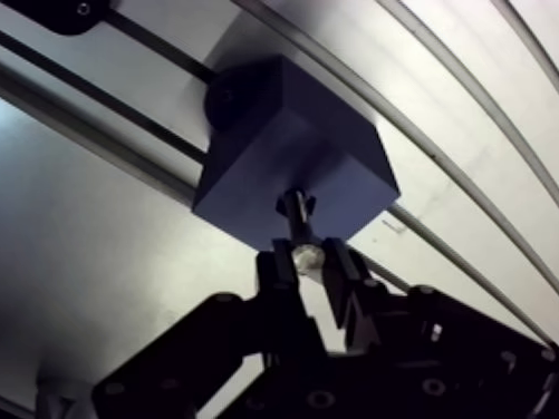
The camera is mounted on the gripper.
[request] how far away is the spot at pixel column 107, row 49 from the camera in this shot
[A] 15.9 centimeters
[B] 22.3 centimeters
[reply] [B] 22.3 centimeters
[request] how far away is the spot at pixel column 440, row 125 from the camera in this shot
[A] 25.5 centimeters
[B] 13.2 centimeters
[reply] [A] 25.5 centimeters
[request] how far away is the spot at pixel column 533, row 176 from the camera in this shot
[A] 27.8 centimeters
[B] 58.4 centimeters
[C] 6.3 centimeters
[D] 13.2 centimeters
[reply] [A] 27.8 centimeters
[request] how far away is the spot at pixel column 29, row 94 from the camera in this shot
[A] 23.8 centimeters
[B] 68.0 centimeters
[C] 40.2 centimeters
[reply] [A] 23.8 centimeters
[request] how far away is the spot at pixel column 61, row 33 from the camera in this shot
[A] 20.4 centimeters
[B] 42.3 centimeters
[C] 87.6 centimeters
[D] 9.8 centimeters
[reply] [A] 20.4 centimeters
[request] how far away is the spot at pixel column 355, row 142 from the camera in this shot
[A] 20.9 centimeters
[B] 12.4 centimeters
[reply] [A] 20.9 centimeters
